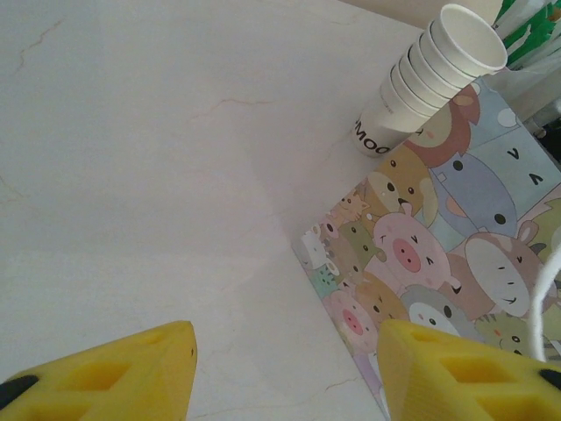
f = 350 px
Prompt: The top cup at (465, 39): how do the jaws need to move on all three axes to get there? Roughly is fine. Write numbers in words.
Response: right by twenty centimetres; up by eight centimetres; forward by thirty-five centimetres

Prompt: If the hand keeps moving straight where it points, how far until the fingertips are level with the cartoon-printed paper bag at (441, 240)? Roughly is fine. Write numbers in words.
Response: twelve centimetres

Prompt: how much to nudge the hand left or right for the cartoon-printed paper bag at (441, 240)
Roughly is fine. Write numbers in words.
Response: right by ten centimetres

